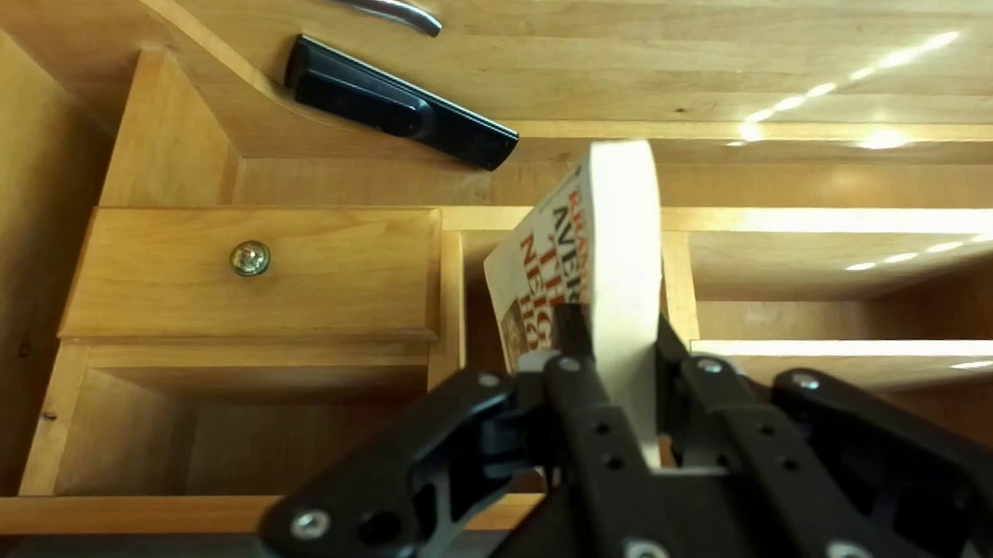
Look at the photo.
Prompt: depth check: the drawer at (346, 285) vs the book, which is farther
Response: drawer

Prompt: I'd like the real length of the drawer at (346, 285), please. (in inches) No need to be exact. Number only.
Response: 8

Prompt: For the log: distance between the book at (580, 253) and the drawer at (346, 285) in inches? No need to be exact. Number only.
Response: 8

